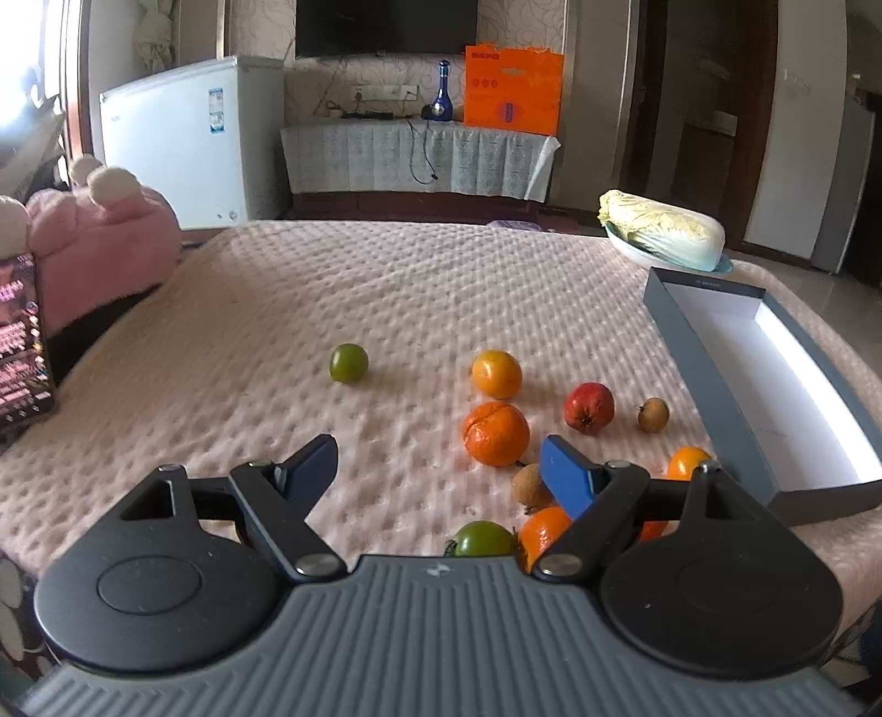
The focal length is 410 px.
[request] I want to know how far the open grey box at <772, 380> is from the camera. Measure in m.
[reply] Estimated at 0.311 meters.
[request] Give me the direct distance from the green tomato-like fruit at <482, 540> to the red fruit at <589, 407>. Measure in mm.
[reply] It comes to 118 millimeters.
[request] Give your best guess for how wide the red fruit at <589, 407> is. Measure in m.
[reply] I'd estimate 0.036 meters.
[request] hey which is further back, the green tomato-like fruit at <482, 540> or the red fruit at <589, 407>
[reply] Looks like the red fruit.
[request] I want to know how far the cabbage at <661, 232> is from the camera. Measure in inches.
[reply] Close to 19.7 inches.
